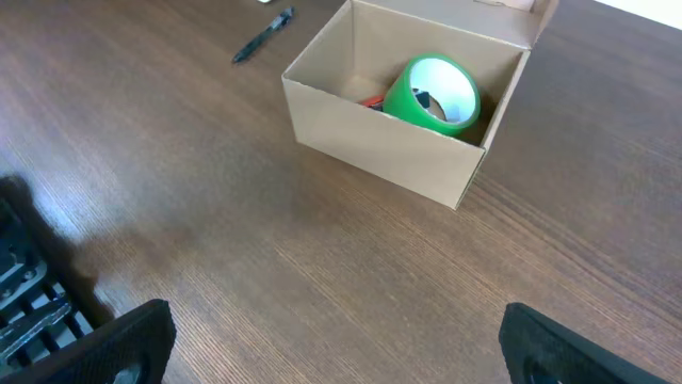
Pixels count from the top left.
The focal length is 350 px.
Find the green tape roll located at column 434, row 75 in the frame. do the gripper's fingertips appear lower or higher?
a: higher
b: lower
b: lower
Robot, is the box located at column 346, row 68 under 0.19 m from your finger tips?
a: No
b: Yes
a: No
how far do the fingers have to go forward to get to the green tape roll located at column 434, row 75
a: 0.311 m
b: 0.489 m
a: 0.311 m
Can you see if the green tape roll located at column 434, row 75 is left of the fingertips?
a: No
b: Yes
a: No
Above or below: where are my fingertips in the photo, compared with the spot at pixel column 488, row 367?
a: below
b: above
b: above
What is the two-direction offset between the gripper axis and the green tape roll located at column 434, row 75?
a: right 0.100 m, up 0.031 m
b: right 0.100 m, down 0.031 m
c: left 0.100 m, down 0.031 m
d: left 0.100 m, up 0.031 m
a: right 0.100 m, up 0.031 m
